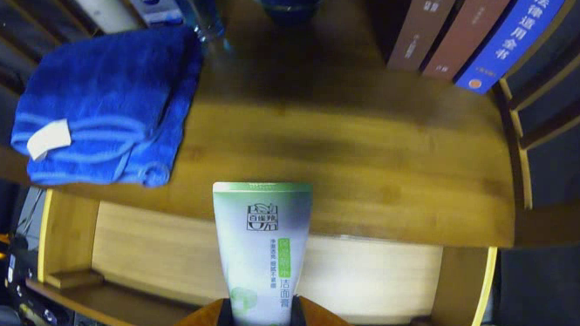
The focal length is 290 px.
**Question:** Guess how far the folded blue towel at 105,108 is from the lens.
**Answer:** I'd say 20.0 centimeters.

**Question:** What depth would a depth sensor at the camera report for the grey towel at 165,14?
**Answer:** This photo doesn't show any grey towel.

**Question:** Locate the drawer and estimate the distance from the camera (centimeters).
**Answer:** 161,256, 32.8 centimeters

